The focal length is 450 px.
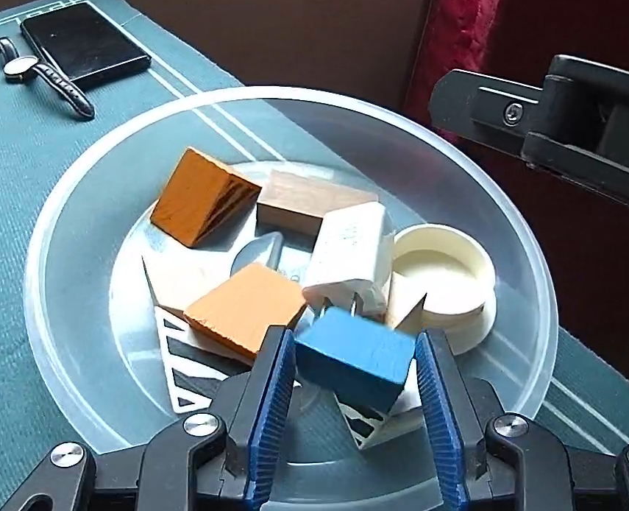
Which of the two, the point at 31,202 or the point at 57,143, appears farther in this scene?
the point at 57,143

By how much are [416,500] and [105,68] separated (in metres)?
0.325

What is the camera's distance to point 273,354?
10.6 cm

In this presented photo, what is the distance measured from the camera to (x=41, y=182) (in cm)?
22.1

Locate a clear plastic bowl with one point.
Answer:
[57,208]

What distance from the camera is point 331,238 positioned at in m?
0.182

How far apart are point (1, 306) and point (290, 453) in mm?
143

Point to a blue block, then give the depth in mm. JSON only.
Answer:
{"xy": [355, 359], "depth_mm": 106}

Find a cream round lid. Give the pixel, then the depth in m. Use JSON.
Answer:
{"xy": [443, 275], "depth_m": 0.207}

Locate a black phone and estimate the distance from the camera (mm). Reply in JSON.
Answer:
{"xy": [87, 46], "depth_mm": 305}

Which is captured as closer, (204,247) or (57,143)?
(204,247)

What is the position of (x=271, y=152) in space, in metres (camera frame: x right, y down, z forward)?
(-0.026, -0.062, 0.266)

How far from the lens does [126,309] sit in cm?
18.4

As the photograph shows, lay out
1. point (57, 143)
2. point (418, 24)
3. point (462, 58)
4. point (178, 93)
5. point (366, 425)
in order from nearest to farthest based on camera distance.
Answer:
1. point (366, 425)
2. point (57, 143)
3. point (178, 93)
4. point (462, 58)
5. point (418, 24)

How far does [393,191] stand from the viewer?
25.8cm

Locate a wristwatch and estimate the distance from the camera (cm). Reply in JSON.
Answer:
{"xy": [33, 66], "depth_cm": 26.6}

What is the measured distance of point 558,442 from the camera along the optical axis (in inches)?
2.78

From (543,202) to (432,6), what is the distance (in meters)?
0.293

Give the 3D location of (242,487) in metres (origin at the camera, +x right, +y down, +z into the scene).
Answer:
(-0.013, 0.041, 0.072)

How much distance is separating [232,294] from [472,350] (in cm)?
11.2

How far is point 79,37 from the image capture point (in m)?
0.314

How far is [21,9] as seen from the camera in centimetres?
36.4

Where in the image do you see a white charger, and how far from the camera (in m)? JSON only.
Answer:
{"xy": [348, 252], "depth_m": 0.170}
